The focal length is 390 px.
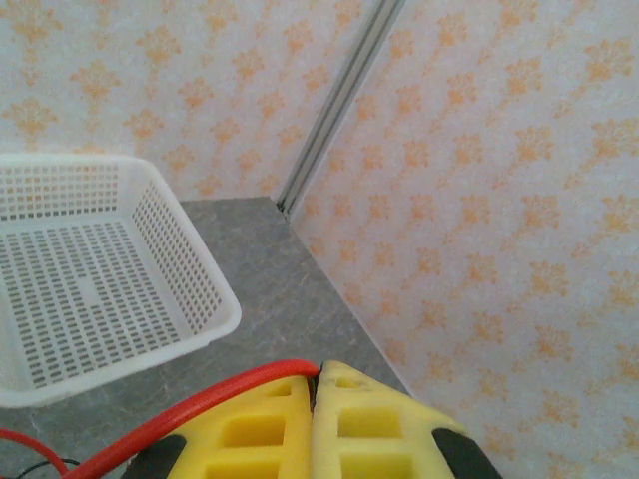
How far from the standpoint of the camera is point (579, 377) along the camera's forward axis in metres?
0.54

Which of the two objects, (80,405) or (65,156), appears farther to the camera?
(65,156)

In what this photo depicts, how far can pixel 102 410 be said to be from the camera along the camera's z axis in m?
0.45

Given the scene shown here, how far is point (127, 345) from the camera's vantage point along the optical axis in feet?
1.66

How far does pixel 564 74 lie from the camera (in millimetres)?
504

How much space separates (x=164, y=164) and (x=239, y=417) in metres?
0.67

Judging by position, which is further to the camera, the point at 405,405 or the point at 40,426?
the point at 40,426

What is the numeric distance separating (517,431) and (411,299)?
0.26 metres

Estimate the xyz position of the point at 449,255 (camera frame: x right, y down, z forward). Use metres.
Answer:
(0.226, 0.026, 0.656)

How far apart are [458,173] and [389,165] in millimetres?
135

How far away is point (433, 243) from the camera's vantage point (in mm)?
674

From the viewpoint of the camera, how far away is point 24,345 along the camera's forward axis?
1.490 feet

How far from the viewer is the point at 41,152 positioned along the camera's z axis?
21.45 inches

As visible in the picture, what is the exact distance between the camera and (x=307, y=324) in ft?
2.21

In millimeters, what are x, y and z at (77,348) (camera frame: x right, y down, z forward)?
(-291, 133, 477)

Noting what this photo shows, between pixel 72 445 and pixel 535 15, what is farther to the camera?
pixel 535 15

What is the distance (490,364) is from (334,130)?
1.689 feet
